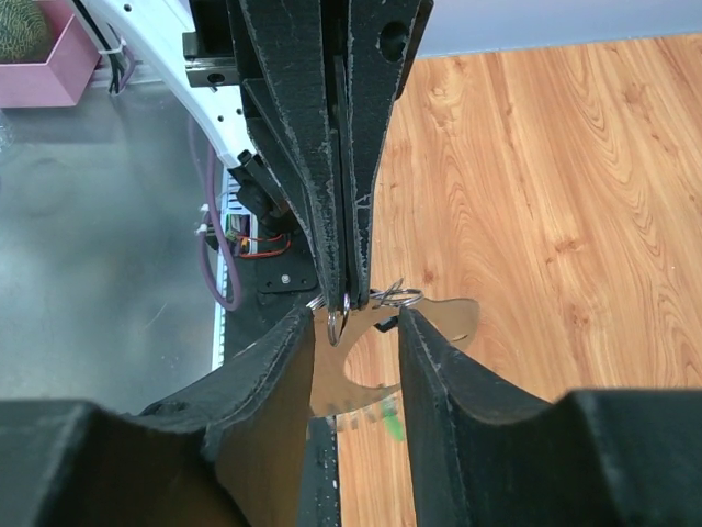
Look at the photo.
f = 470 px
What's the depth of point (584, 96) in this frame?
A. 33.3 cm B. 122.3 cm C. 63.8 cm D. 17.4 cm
C
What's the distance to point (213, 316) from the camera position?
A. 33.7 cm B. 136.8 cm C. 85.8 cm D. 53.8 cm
D
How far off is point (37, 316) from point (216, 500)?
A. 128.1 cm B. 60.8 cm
B
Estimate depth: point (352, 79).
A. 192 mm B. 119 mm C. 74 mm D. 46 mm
B
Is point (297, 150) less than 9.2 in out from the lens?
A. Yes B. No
A
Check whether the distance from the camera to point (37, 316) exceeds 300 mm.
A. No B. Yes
B
